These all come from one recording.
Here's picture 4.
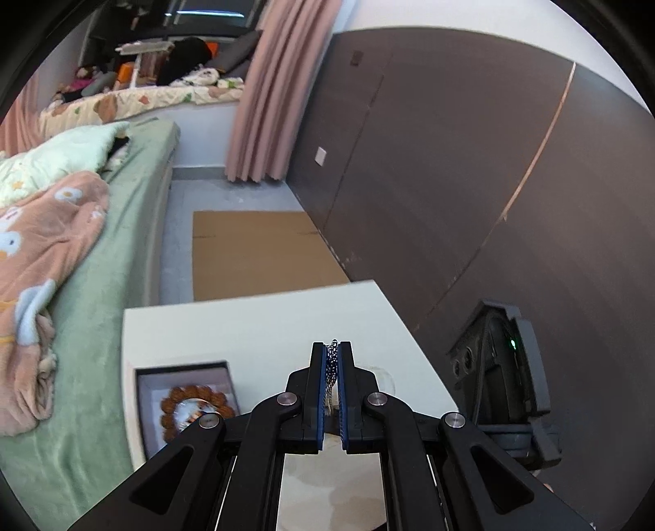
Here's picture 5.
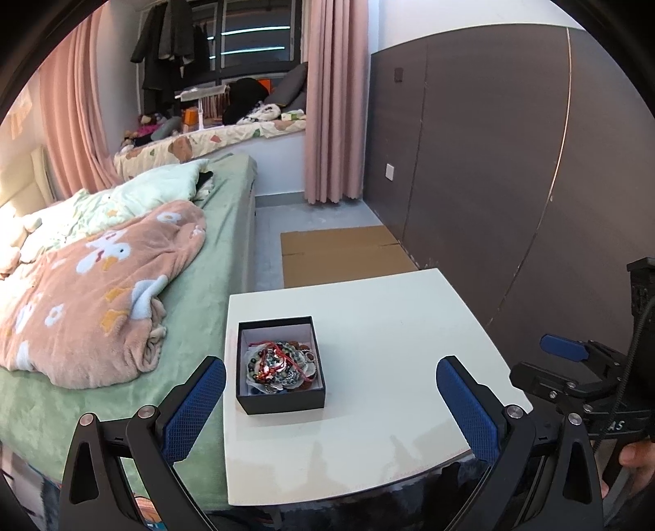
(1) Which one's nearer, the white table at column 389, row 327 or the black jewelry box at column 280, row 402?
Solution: black jewelry box
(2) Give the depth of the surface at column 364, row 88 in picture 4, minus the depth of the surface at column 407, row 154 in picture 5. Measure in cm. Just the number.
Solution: -26
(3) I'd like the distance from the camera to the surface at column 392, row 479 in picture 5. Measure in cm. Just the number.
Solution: 22
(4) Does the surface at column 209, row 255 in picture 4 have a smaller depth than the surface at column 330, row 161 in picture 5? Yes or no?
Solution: yes
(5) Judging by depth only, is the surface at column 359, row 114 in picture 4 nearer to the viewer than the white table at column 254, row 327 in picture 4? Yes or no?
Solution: no
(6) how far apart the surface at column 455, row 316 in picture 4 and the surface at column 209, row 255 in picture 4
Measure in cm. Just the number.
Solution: 100
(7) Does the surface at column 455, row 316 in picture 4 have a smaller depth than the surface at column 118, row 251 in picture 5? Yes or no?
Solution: no
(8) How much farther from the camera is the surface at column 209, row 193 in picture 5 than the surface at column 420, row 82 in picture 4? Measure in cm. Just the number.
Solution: 21
